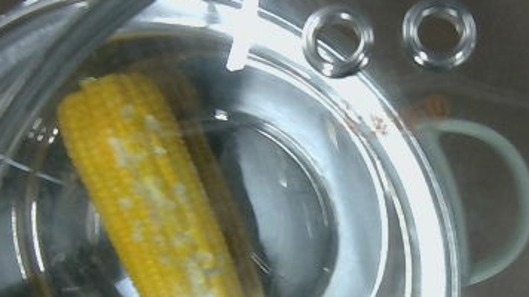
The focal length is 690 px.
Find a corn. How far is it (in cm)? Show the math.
Position in the image: (119, 126)
Edge pixels: (124, 267), (217, 221)
Size in pixels = sqrt((217 - 124)^2 + (267 - 221)^2) = 104 px
True size: about 4.7 cm
Depth = focal length * true size / size in pixels = 690 * 4.7 / 104 = 31.2 cm
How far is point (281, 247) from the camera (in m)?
0.345
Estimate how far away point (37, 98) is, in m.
0.174
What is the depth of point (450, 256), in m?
0.285
